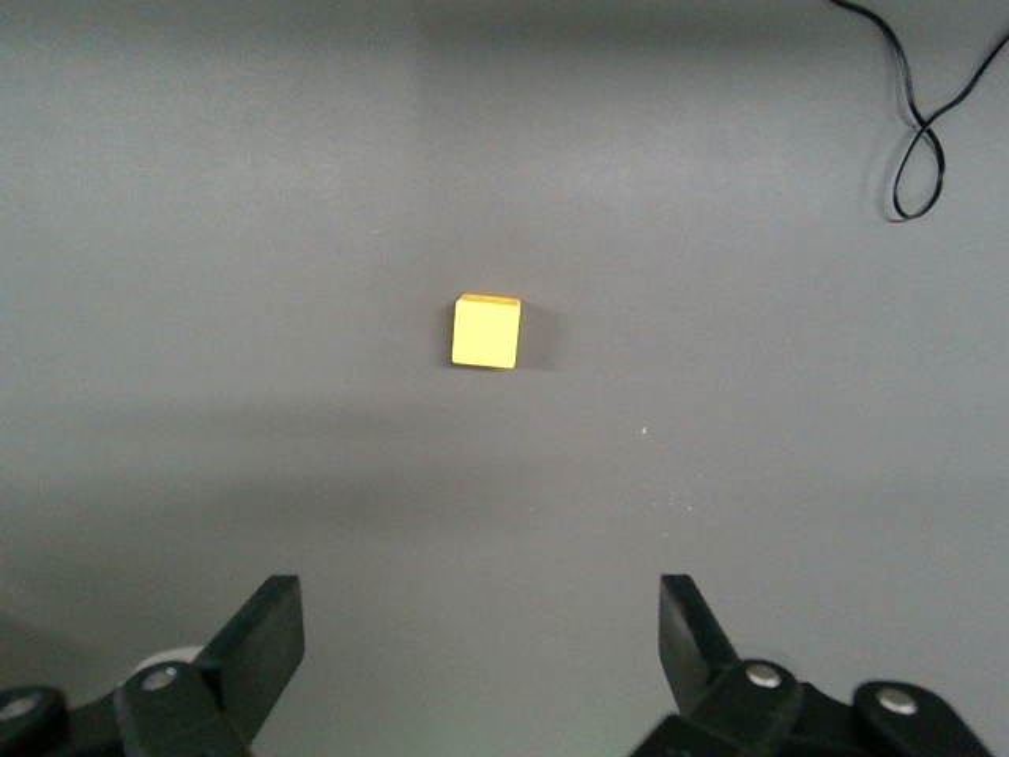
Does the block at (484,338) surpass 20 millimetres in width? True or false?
true

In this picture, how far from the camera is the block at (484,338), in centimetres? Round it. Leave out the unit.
47

